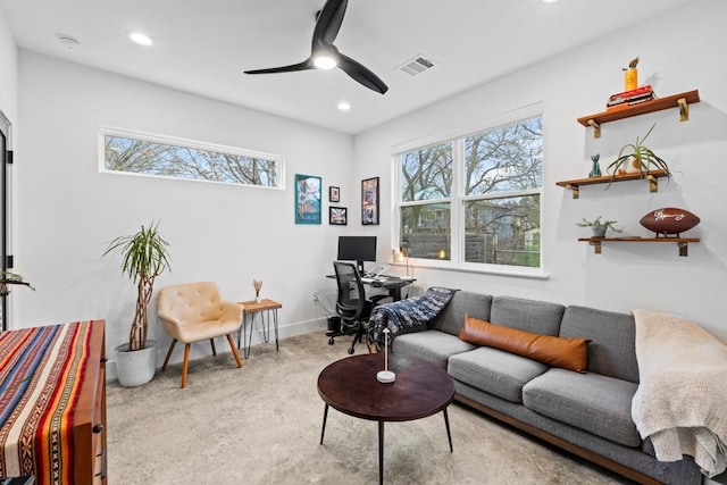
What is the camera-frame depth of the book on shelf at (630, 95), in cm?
241.0
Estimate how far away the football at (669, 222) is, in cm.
221.3
